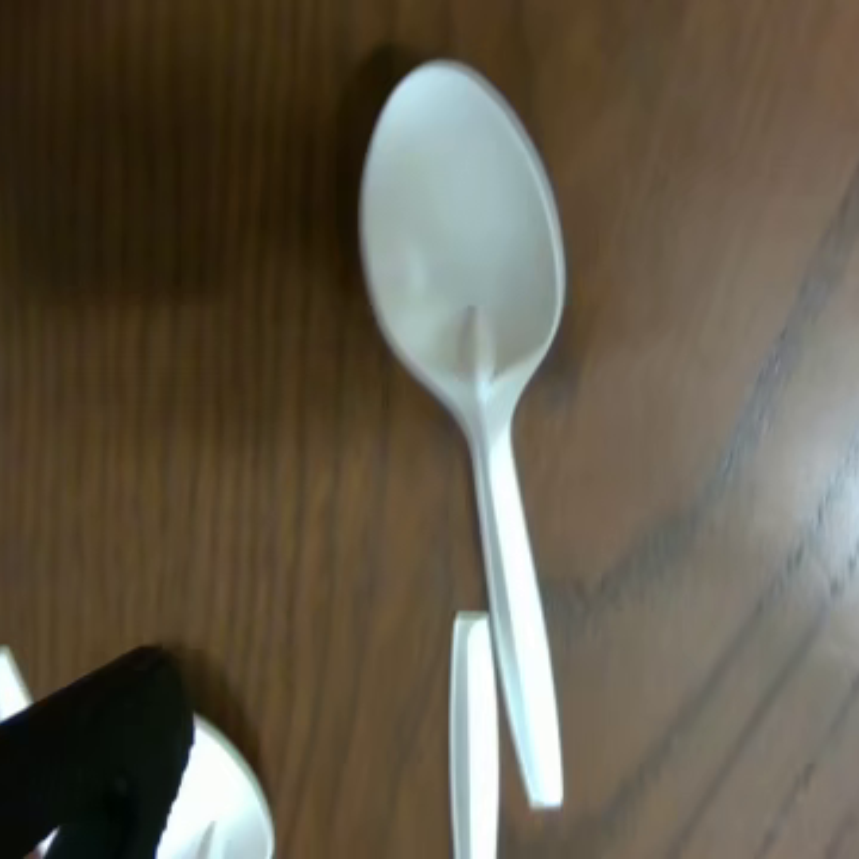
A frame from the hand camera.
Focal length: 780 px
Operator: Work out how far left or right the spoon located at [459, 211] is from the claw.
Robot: From here, 0.5 inches left.
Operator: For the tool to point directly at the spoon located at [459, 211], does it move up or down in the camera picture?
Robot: Shift up, then it points at the spoon located at [459, 211].
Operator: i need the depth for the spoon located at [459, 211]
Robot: About 5.9 inches.
